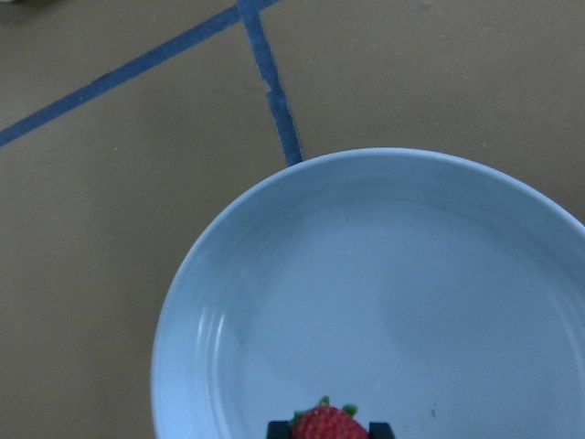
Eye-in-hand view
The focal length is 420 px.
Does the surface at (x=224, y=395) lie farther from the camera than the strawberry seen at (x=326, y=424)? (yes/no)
Yes
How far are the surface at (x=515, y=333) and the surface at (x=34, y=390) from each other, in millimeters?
Close to 264 millimeters.
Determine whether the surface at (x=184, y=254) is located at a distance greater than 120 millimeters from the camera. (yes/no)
Yes
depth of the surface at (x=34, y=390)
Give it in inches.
Approximately 9.9 inches.
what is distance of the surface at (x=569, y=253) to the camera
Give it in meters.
About 0.158 meters.
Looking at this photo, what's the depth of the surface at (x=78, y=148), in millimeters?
Depth: 250 millimeters.
